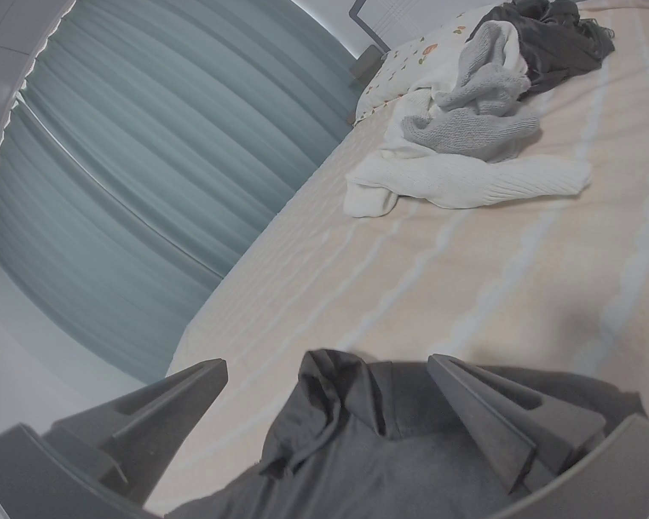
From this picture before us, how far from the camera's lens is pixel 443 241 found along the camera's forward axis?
195mm

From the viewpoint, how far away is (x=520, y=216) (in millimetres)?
142

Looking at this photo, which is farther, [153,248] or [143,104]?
[153,248]

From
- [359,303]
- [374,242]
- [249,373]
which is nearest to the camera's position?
[359,303]

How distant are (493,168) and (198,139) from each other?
1.46m

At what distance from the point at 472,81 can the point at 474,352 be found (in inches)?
9.72

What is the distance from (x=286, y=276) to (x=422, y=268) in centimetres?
30.4

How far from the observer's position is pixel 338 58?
1116 mm

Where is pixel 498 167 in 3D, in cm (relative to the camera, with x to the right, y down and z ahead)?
(14.6, -7.6, 14.6)

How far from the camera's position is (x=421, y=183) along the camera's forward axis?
8.59 inches

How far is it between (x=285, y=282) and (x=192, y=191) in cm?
117.8

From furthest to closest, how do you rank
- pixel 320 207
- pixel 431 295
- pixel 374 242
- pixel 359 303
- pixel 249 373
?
pixel 320 207, pixel 249 373, pixel 374 242, pixel 359 303, pixel 431 295

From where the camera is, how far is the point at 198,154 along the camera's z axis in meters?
1.14

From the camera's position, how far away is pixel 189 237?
51.77 inches

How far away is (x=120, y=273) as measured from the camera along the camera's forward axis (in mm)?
1272

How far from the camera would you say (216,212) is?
4.268 feet

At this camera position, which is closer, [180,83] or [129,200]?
[180,83]

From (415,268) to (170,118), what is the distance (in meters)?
1.55

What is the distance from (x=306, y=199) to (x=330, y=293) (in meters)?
0.54

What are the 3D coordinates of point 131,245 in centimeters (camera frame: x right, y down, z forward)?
(-134.4, -8.6, 122.4)

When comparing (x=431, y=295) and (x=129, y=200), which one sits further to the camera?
(x=129, y=200)

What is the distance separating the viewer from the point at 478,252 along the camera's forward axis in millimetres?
159

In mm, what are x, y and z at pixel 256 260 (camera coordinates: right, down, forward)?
(-247, 6, 780)
